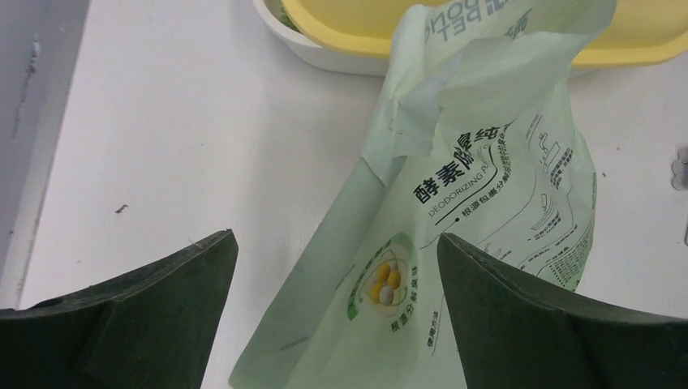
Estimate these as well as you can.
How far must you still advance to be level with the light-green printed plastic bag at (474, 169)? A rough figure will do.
About 3 centimetres, forward only.
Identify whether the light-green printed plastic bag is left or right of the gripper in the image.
Confirmed: right.
